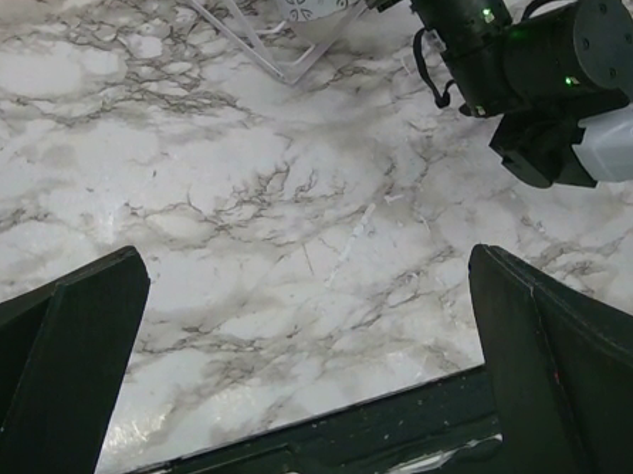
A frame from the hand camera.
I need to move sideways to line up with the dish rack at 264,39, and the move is fifty-six millimetres to the left.
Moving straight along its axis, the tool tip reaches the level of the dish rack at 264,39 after three hundred sixty-nine millimetres.
